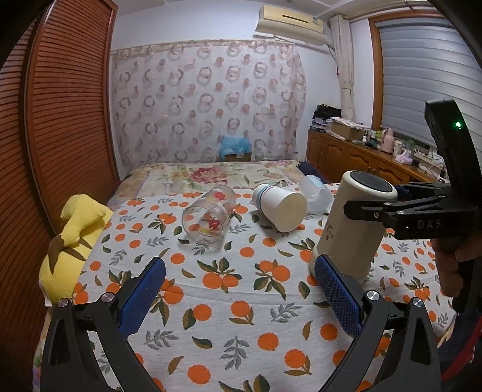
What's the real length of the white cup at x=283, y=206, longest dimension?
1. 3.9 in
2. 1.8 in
1
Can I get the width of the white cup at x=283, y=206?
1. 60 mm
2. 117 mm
1
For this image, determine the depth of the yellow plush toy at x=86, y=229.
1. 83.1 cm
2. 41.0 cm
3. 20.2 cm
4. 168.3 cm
2
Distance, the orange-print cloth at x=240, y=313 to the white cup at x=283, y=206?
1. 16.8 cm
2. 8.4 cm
1
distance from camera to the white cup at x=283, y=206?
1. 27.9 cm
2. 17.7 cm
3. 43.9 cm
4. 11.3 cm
1
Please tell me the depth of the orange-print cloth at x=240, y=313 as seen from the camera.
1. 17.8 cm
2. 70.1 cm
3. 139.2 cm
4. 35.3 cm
1
